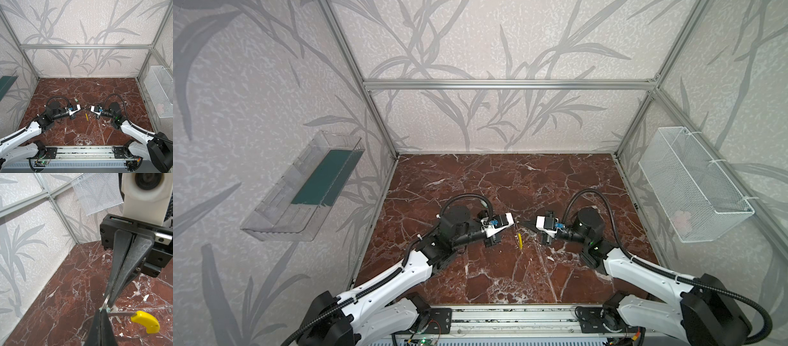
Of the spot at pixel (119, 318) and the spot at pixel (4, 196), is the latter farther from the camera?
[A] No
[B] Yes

[B]

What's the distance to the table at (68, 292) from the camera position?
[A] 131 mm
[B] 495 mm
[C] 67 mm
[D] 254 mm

[B]

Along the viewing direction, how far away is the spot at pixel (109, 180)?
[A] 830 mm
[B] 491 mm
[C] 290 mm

[B]

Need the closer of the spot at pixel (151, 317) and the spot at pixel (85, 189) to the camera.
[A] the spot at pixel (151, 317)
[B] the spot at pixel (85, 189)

[A]

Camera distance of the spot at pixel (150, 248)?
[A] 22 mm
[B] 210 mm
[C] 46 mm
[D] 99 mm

[D]

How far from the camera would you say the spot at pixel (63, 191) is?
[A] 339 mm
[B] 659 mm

[B]

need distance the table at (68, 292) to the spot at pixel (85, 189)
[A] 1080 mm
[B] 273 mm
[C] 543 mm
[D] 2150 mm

[C]

